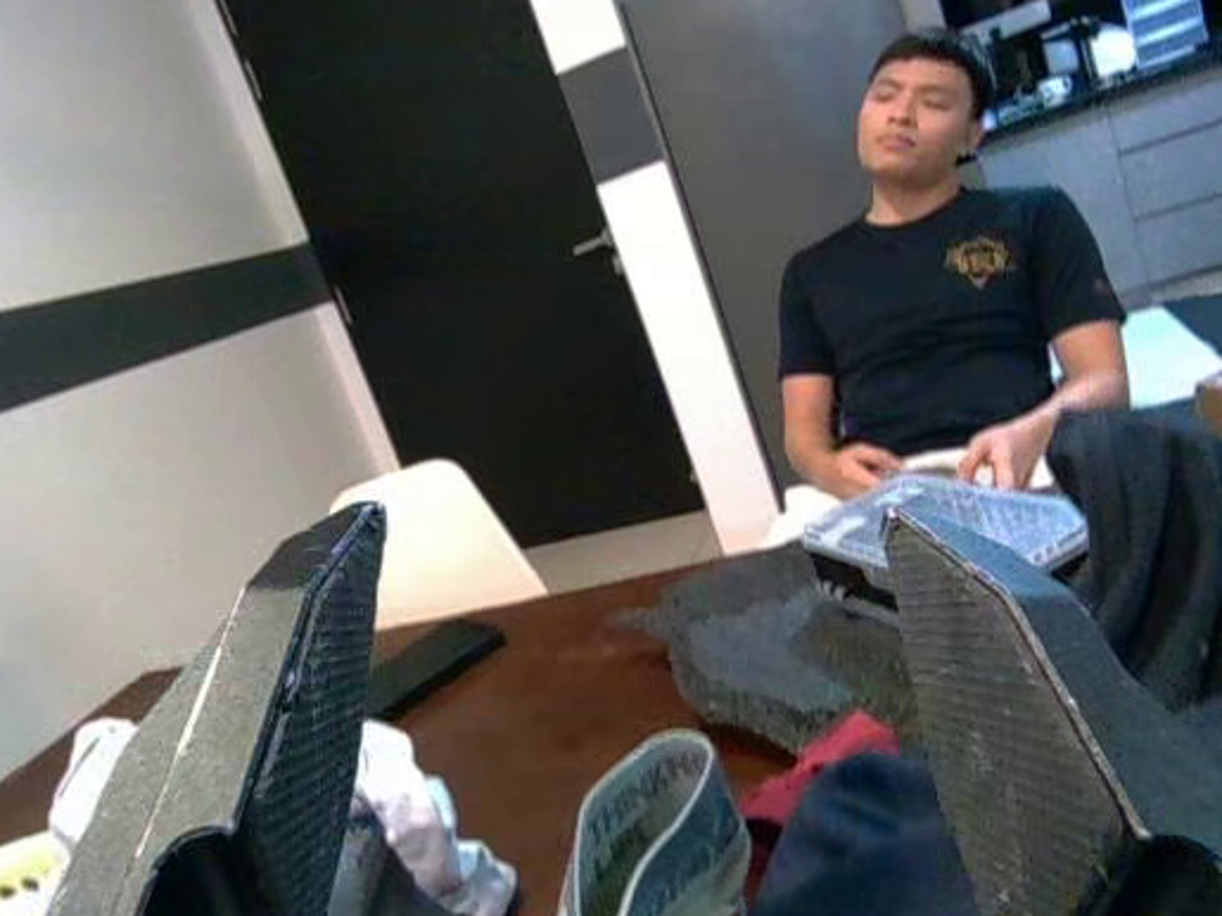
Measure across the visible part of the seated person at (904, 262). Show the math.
Physical size ≈ 39.9 cm
Endpoints: (784, 270), (1099, 251)
Size in pixels = sqrt((1099 - 784)^2 + (270 - 251)^2) = 316 px
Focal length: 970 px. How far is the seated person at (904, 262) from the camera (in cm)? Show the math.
Depth = focal length * physical size / size in pixels = 970 * 39.9 / 316 = 122.5 cm
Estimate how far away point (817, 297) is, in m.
1.349
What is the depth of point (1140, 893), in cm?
6.8
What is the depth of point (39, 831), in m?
0.696
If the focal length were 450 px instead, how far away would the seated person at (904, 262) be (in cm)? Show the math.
Depth = focal length * physical size / size in pixels = 450 * 39.9 / 316 = 56.8 cm
